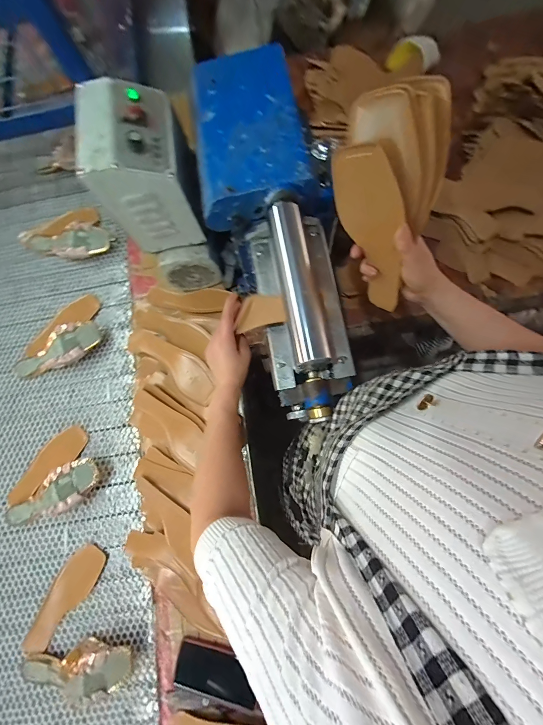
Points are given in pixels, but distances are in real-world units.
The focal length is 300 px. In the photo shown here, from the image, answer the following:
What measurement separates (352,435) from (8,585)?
0.875 m

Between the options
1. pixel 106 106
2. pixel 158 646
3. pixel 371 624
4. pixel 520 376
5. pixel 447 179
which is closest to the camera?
pixel 371 624

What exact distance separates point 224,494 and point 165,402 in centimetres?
32.3

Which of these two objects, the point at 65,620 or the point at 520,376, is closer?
the point at 520,376

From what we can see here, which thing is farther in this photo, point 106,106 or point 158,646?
point 158,646

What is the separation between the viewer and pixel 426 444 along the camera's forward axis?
0.217 m

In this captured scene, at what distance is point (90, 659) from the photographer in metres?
0.567

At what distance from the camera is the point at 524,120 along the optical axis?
0.628 metres

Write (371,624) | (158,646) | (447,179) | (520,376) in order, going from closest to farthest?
1. (371,624)
2. (520,376)
3. (158,646)
4. (447,179)

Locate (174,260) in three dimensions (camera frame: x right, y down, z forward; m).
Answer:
(-0.207, -0.218, 0.634)

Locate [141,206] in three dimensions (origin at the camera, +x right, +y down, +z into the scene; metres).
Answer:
(-0.220, -0.264, 0.506)

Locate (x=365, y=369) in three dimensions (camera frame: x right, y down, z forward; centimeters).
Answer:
(42.8, 3.0, 135.2)

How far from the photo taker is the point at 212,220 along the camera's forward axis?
0.482m

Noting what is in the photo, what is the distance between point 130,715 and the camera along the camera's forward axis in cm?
60.6

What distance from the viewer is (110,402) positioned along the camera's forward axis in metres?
0.737

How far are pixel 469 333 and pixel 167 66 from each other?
1443 millimetres

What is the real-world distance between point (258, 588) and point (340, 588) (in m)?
0.076

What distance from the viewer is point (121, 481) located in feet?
2.282

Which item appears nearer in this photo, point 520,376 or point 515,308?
point 520,376

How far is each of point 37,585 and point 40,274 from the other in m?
0.760

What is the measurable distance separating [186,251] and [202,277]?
8.4cm

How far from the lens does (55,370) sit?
75.3cm

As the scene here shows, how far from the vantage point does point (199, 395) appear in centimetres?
63.2
